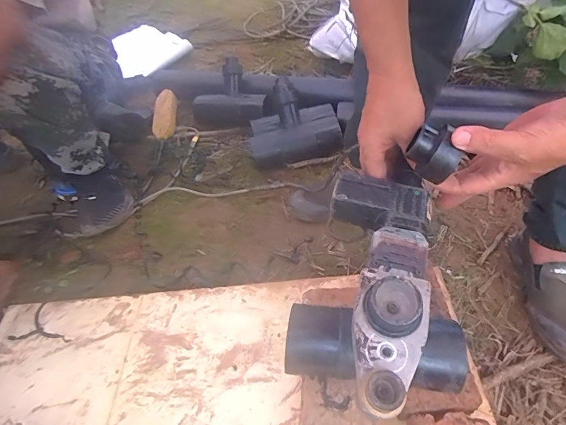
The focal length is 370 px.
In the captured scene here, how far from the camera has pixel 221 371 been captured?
0.582 m

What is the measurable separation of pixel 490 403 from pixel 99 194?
875 millimetres

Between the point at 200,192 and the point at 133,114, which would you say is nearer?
the point at 200,192

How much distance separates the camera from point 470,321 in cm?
62.5

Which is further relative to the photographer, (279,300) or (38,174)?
(38,174)

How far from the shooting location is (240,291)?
26.78 inches

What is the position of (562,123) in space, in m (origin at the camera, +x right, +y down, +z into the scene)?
(0.256, -0.082, 0.321)

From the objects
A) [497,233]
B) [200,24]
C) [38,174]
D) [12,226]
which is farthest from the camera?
[200,24]

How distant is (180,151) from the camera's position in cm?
103.4

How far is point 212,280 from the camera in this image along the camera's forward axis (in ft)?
2.392

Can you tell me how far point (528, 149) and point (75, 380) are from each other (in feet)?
2.254

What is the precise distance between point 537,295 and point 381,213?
39.3 centimetres

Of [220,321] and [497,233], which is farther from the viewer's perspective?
[497,233]

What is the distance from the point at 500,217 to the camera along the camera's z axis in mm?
795

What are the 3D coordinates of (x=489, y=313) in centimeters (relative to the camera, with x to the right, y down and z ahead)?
(37.4, 18.2, 64.1)

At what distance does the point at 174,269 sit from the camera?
0.744m

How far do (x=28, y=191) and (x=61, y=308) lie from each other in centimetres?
46.6

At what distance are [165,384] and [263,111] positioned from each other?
0.686 m

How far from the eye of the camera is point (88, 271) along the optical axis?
0.764m

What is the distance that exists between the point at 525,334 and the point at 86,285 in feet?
2.646

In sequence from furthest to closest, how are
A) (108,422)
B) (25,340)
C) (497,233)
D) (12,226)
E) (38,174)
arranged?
(38,174), (12,226), (497,233), (25,340), (108,422)

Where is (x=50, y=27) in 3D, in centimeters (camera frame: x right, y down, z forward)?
(-41.3, -33.0, 68.3)

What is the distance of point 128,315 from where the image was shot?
664 millimetres
